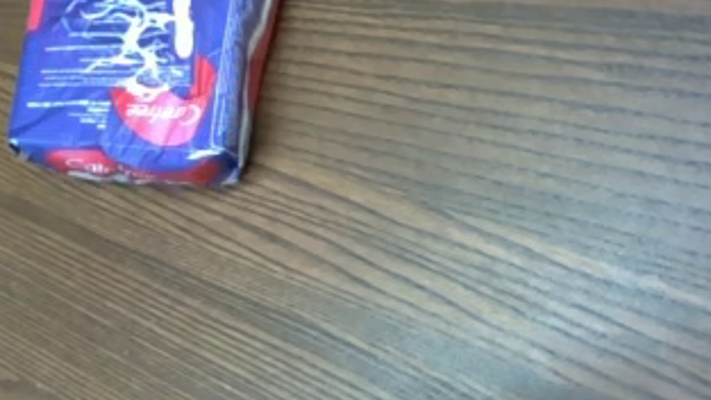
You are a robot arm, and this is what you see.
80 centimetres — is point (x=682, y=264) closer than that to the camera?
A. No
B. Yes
B
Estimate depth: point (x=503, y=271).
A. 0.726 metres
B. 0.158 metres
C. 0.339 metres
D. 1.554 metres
C
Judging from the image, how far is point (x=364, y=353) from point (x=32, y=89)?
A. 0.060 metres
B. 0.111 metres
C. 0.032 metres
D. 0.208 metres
D
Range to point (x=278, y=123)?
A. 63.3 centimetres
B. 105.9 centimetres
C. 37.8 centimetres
C
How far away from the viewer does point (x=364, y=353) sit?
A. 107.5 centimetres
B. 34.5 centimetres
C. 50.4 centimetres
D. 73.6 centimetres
B
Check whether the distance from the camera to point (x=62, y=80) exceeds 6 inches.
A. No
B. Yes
B
